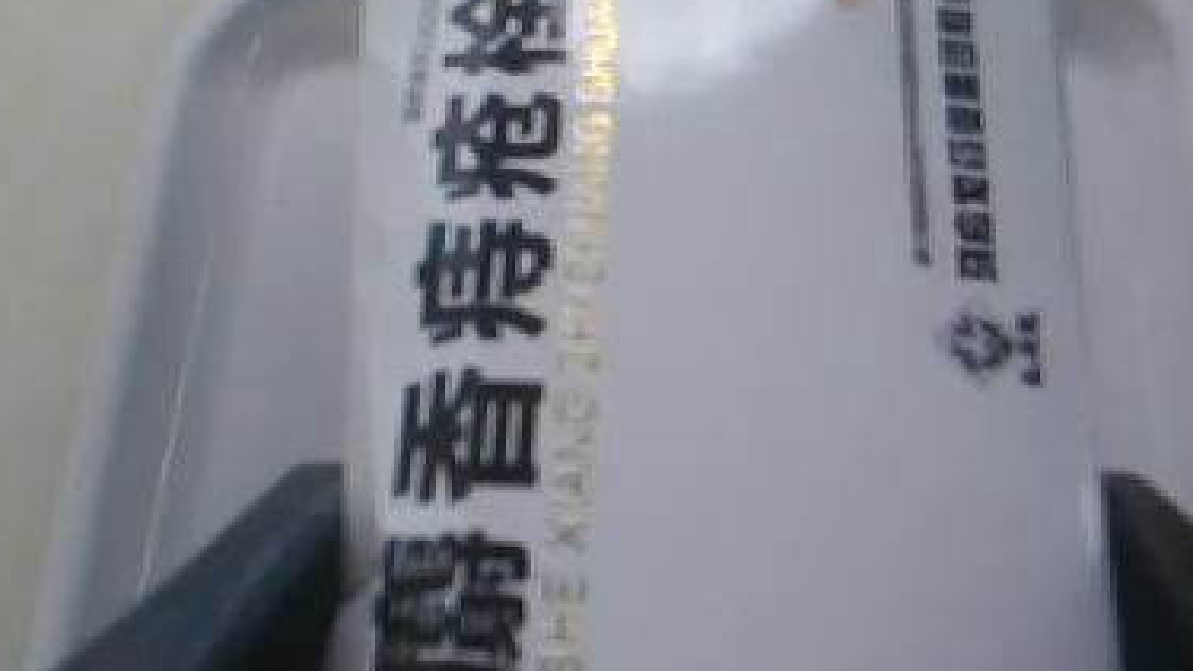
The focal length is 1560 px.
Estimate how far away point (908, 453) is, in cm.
10.1
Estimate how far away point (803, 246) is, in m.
0.106
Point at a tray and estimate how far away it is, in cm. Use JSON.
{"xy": [217, 240], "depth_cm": 28.4}
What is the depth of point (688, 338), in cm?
10.3
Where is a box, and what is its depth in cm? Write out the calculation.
Location: (723, 430)
Edge pixels: (360, 398), (1086, 402)
Span in the image = √((1086 − 360)² + (402 − 398)²) = 726 px
Real span ≈ 4.8 cm
Depth = focal length × real span / span in the image = 1560 × 4.8 / 726 = 10.3 cm
